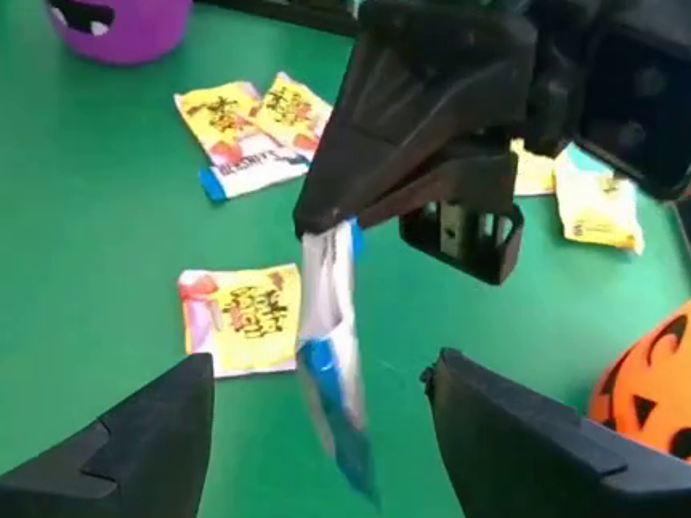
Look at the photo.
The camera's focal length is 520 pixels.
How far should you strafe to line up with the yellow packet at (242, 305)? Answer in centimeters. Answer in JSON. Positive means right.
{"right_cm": -3.4}

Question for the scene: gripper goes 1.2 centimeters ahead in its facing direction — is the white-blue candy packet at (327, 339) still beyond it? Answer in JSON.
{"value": true}

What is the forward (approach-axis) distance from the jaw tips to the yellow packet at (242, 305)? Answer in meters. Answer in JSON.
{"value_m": 0.221}

